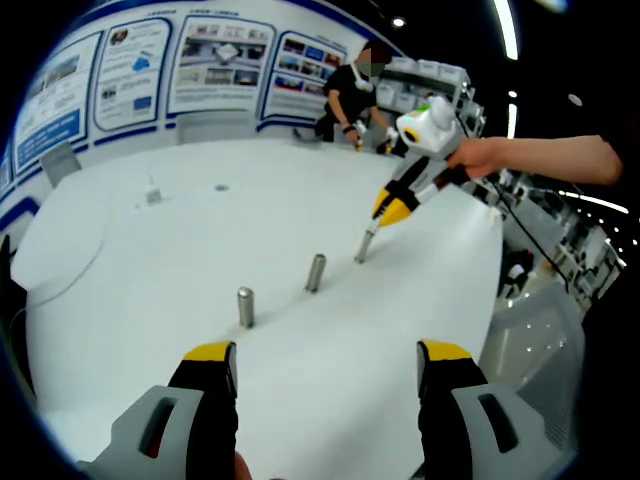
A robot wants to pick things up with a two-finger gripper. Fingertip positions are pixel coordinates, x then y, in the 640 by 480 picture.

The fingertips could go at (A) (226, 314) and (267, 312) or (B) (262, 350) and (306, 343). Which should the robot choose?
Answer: A

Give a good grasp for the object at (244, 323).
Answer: [[233, 293], [261, 328]]

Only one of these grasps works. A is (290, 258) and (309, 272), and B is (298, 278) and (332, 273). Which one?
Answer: B

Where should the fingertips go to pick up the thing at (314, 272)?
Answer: [[305, 268], [326, 282]]

